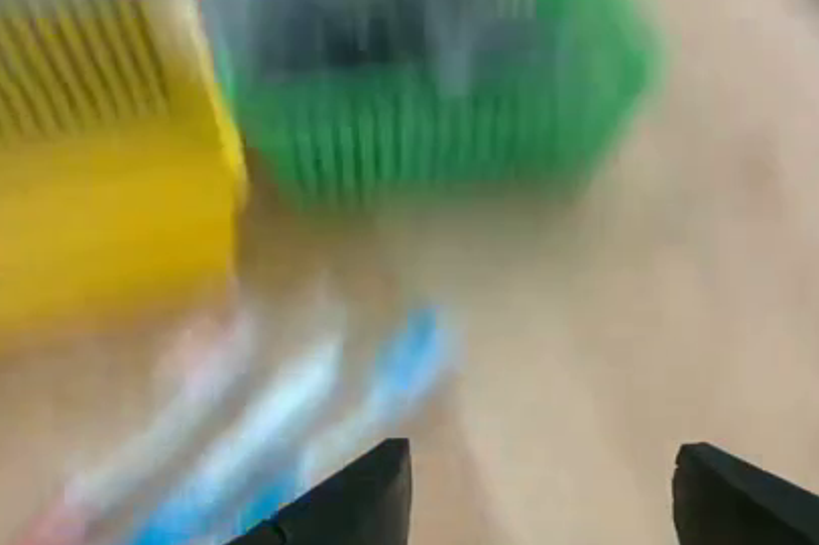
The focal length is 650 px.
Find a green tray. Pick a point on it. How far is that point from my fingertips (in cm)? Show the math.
Where the fingertips would meet: pixel (538, 464), depth ≈ 10.9 cm
Green tray: pixel (358, 136), depth ≈ 21.5 cm
Forward = object depth − fingertip depth = 21.5 − 10.9 = 10.6 cm
Right of the fingertips ≈ -4.9 cm
Down from the fingertips ≈ -9.1 cm
Total distance = √(forward² + right² + down²) = √(10.6² + (-4.9)² + (-9.1)²) = 14.8 cm
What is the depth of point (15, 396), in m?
0.21
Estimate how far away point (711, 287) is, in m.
0.26
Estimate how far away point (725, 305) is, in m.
0.26
